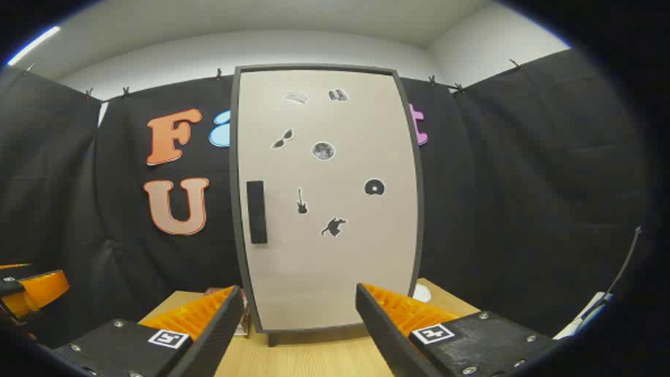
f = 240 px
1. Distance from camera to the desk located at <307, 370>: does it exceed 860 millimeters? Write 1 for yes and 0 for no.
0
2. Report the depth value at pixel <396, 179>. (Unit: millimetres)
about 570 millimeters
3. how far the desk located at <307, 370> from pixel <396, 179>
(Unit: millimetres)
about 610 millimeters
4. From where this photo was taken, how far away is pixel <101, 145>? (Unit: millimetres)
about 847 millimeters
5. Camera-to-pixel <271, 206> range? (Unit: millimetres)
about 512 millimeters
